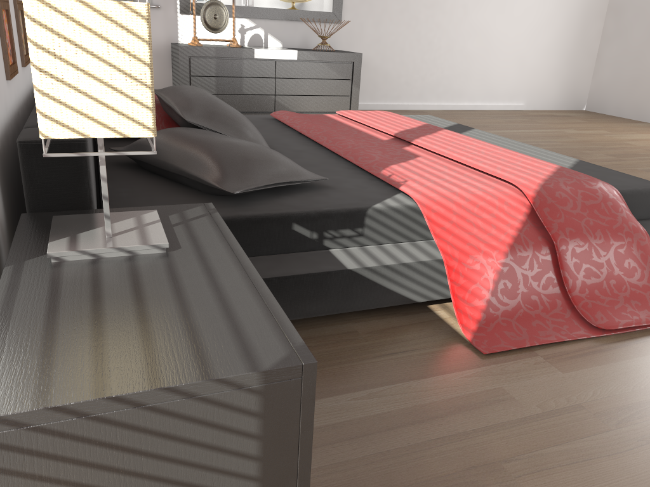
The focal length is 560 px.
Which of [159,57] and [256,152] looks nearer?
[256,152]

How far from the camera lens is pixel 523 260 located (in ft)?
5.81

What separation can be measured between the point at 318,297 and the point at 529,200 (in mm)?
852

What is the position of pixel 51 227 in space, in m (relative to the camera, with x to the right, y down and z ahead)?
(-0.51, -0.03, 1.06)

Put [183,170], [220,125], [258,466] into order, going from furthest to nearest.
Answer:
[220,125] > [183,170] > [258,466]

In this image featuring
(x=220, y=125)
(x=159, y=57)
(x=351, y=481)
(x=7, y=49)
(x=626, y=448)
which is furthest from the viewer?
(x=159, y=57)

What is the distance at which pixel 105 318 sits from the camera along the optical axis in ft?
2.61

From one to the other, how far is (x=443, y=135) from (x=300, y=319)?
4.76 feet

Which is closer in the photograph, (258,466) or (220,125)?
(258,466)

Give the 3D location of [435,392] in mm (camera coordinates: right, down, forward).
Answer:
(272, 366, 1385)

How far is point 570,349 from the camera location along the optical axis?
1612 mm

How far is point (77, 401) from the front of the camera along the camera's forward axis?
2.04ft

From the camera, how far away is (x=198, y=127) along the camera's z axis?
2098 mm

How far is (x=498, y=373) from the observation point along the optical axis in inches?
58.2

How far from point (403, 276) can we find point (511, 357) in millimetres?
372

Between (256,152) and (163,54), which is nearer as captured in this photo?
(256,152)

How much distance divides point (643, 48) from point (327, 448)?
273 inches

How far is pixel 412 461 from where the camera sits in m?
1.16

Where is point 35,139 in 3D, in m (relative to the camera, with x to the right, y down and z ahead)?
(-0.61, -0.22, 1.20)

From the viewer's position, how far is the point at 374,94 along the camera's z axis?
613 centimetres

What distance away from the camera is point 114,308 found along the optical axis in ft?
2.69

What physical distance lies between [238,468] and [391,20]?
5.85m

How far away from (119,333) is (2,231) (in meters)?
0.63
